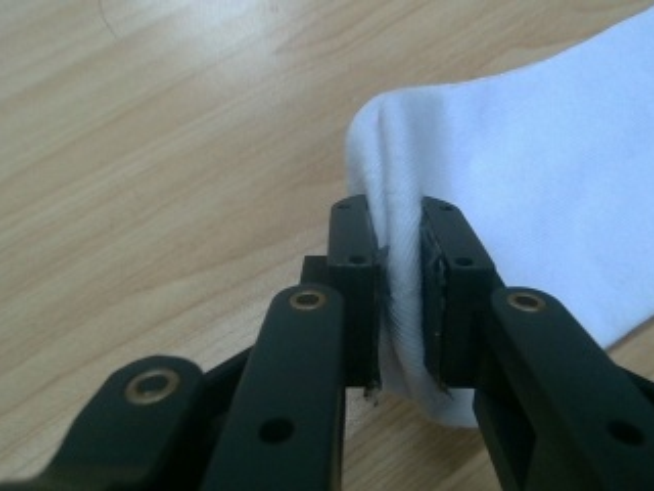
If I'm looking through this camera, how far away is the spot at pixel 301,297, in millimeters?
Approx. 77 millimeters.

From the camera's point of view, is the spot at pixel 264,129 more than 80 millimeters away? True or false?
True.

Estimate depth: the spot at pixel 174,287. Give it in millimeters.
Approx. 137 millimeters.

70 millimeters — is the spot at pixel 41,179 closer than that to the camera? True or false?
False.

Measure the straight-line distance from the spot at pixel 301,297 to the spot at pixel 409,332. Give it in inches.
Approx. 1.1 inches.

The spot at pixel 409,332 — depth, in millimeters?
Approx. 93 millimeters.

